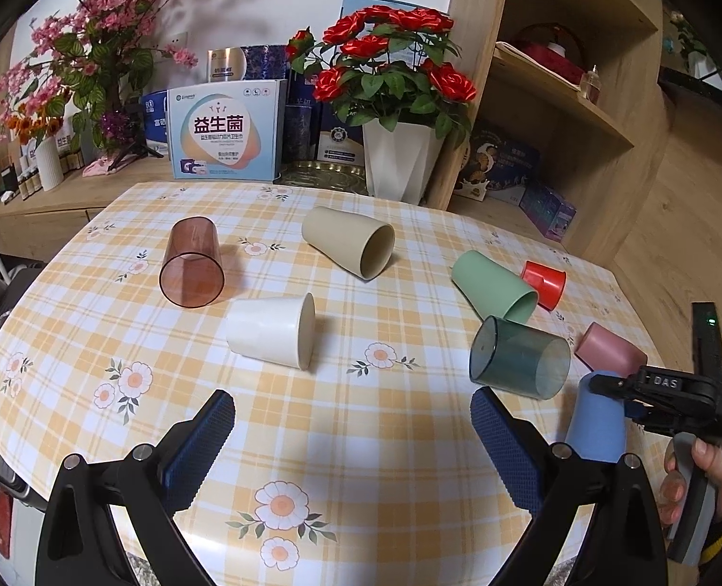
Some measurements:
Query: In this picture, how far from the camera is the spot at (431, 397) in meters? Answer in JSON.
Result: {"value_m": 0.253}
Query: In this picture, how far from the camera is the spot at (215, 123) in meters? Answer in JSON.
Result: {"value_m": 0.501}
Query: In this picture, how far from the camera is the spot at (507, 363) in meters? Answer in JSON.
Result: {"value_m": 0.235}
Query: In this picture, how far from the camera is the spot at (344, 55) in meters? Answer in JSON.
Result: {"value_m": 0.352}
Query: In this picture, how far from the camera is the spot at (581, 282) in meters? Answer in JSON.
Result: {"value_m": 0.499}
